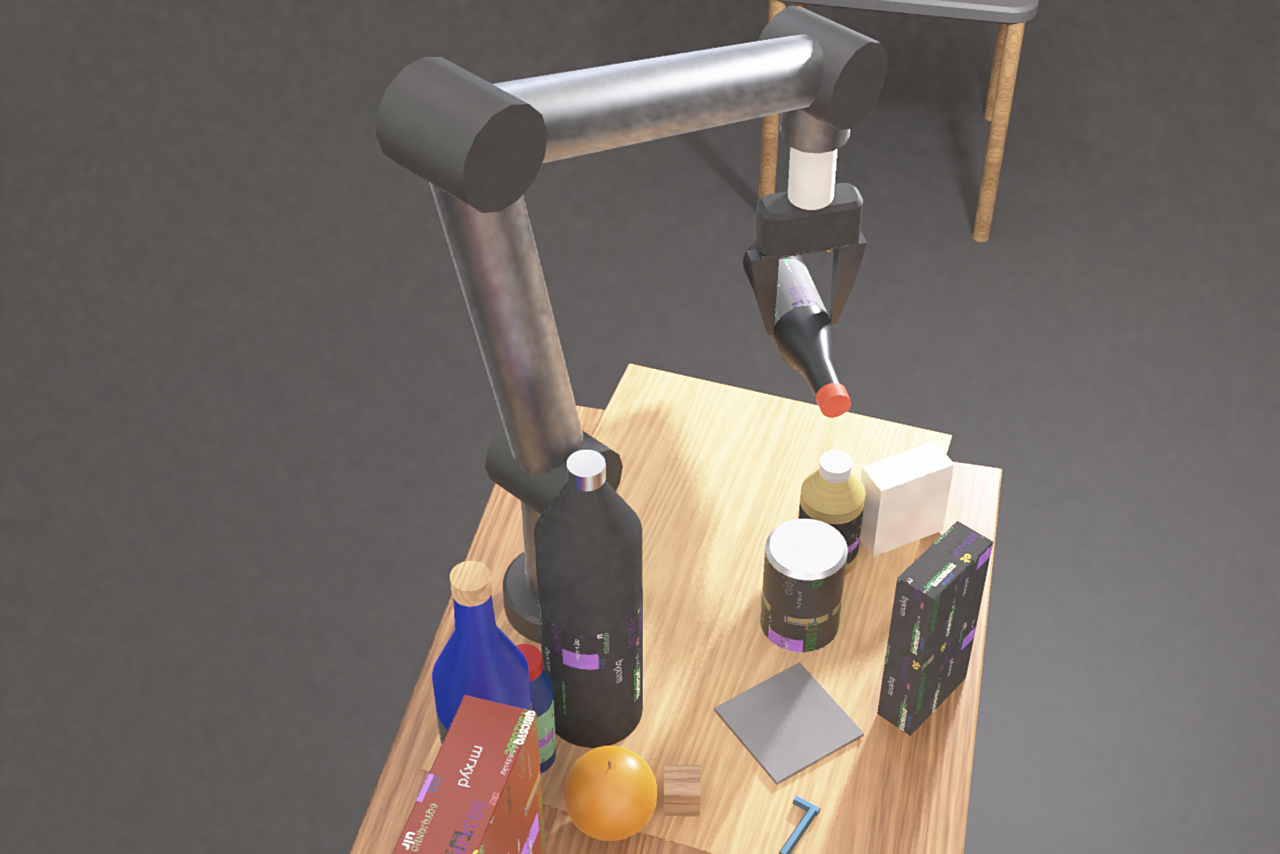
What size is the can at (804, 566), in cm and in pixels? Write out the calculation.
Real size ≈ 12.6 cm
Opposite edges: (796, 652), (809, 519)
Size in pixels = √((809 - 796)² + (652 - 519)²) = 134 px
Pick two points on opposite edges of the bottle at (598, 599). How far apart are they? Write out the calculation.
Real size ≈ 8.5 cm
Opposite edges: (538, 599), (642, 599)
Size in pixels = 642 - 538 = 104 px
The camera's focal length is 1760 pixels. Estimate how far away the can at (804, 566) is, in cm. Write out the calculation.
Distance = focal length · real size / size in pixels = 1760 · 12.6 / 134 = 165.5 cm
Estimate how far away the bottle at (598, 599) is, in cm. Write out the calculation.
Distance = focal length · real size / size in pixels = 1760 · 8.5 / 104 = 143.8 cm
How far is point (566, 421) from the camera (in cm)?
146.6
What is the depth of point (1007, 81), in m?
2.845
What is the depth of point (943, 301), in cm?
295.4
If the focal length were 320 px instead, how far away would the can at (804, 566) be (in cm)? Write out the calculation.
Distance = focal length · real size / size in pixels = 320 · 12.6 / 134 = 30.1 cm
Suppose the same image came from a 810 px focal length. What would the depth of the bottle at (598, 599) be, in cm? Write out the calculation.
Distance = focal length · real size / size in pixels = 810 · 8.5 / 104 = 66.2 cm
